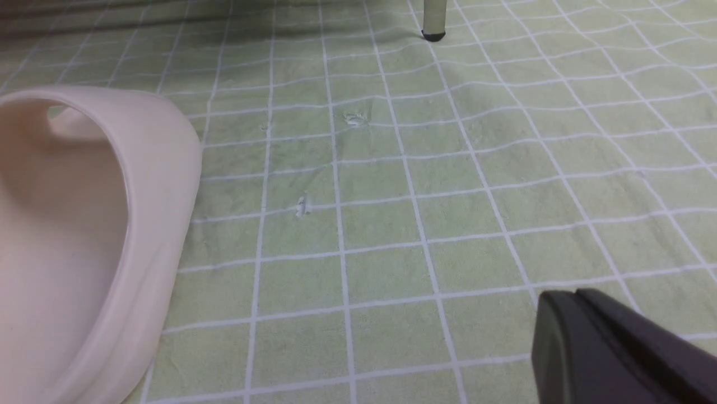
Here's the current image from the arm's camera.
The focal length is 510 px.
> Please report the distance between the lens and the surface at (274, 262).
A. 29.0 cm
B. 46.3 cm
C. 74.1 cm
A.
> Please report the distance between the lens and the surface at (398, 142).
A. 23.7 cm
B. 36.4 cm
B.
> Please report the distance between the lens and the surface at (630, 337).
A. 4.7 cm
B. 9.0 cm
B.
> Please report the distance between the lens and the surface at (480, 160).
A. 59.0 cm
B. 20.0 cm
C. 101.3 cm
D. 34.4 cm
D.
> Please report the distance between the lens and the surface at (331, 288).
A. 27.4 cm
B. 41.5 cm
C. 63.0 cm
A.
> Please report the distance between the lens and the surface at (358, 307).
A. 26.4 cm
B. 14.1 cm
A.
